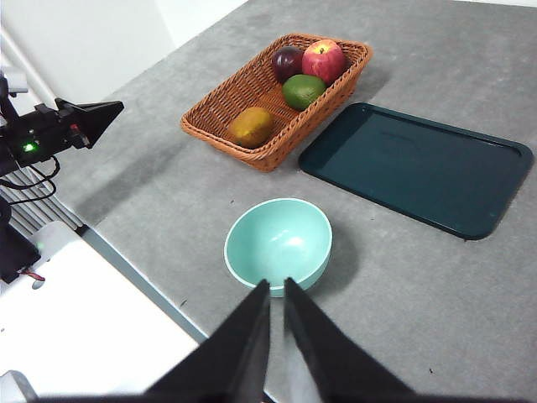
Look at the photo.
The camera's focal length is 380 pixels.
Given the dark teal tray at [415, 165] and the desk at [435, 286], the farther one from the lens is the dark teal tray.
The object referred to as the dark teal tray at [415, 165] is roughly 10.6 inches long.
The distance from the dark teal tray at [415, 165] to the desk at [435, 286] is 6.8 inches.
